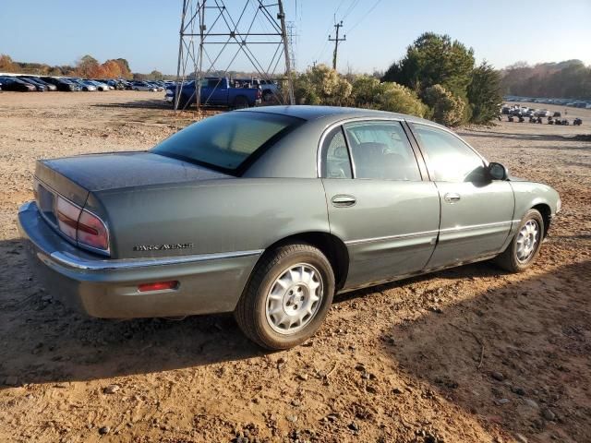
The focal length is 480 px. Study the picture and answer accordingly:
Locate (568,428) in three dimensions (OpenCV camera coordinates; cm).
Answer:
(146, 111, 255)

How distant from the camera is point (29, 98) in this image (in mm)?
31172

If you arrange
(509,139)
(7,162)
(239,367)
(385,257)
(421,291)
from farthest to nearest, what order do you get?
(509,139) → (7,162) → (421,291) → (385,257) → (239,367)

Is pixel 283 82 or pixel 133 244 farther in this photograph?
pixel 283 82

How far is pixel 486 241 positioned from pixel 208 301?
2.68 meters

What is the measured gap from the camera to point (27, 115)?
60.0ft

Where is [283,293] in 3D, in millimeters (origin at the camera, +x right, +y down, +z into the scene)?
(-72, 445, 2977)

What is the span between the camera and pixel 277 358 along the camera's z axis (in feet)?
9.89

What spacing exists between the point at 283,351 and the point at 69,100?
33127 mm

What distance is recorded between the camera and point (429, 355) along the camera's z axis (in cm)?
315

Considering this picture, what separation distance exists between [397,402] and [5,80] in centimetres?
4646

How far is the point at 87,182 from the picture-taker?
258 centimetres

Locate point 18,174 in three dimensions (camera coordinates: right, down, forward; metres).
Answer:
(-4.31, -0.73, 7.46)

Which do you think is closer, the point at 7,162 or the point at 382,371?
the point at 382,371

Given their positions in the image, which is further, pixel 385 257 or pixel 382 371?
pixel 385 257

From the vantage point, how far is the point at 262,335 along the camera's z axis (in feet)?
9.59

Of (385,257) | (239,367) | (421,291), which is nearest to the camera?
(239,367)

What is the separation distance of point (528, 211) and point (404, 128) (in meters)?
1.76

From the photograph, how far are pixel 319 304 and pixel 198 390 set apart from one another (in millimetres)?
968

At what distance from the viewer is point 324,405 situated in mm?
2574

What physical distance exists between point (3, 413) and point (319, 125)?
2426 mm

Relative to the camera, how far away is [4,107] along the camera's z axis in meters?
22.5

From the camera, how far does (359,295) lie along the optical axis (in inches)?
158
